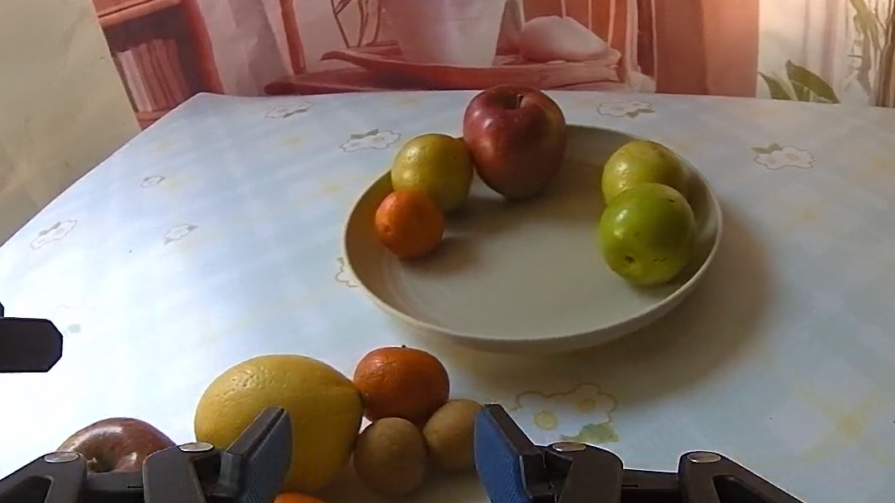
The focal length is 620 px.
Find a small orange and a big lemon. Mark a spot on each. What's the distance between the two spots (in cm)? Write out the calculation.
Small orange: at (409, 220), depth ≈ 31.6 cm
Big lemon: at (321, 403), depth ≈ 20.9 cm
Offset in the image plane ≈ 8.0 cm
Depth offset = 31.6 − 20.9 = 10.7 cm
Straight-line distance = √(offset in the image plane² + depth offset²) = √(8.0² + 10.7²) = 13.4 cm
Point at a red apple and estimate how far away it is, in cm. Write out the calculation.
Location: (515, 130)
Edges: (464, 142), (565, 142)
Apparent size = 565 − 464 = 101 px
True size ≈ 5.7 cm
Depth = focal length × true size ÷ apparent size = 620 × 5.7 ÷ 101 = 35.0 cm
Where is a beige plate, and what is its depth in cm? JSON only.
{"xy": [519, 276], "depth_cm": 30.1}
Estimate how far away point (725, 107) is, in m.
0.417
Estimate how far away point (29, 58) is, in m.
0.893
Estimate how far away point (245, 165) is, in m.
0.490
